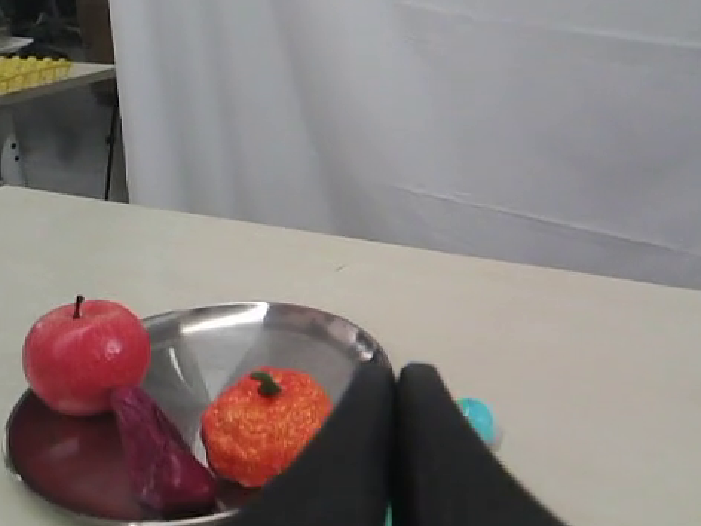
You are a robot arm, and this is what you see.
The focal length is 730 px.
* **point x=631, y=437 depth estimate (cm):** 47.9
* **point x=18, y=85 range from camera (cm):** 179.4
* **farthest of point x=152, y=91 and point x=140, y=238:** point x=152, y=91
* **3D distance between point x=631, y=437 and point x=253, y=67 (cm):** 93.8
* **camera-to-point x=253, y=67 distance (cm):** 122.9
* **estimated depth of point x=526, y=46 (cm):** 102.2
* **point x=198, y=470 distance to camera (cm):** 42.9
